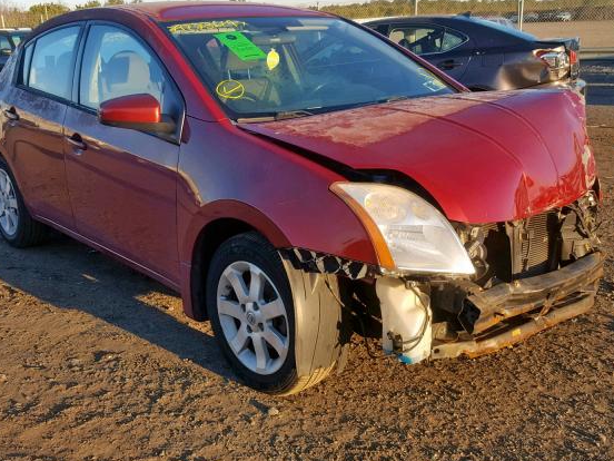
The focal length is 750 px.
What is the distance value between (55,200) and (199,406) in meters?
2.23

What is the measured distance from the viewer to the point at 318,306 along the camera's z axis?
10.7ft

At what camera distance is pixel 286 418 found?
11.0 ft

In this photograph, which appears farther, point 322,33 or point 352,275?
point 322,33

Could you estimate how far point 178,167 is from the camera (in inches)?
146

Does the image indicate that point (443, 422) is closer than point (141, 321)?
Yes

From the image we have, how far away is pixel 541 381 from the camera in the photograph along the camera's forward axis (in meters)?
3.61

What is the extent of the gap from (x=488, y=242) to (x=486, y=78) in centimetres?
599

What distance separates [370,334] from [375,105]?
4.22 ft

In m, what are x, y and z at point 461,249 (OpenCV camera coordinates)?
(0.63, 0.08, 3.05)

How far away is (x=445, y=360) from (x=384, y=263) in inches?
43.7

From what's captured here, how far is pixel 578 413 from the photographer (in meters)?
3.33

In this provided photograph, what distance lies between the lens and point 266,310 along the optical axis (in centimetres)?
341

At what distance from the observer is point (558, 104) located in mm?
3690

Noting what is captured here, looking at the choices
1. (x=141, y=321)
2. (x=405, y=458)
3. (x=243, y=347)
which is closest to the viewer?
(x=405, y=458)

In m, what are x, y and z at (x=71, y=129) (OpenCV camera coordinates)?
(-1.46, -0.62, 4.58)

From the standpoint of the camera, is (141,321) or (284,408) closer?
(284,408)

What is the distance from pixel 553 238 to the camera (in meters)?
3.59

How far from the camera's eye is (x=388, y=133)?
3.34 m

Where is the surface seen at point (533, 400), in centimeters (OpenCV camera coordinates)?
(104, 78, 345)

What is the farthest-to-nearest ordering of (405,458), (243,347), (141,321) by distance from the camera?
(141,321) → (243,347) → (405,458)

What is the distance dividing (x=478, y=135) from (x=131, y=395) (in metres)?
2.03

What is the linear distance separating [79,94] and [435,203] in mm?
2613
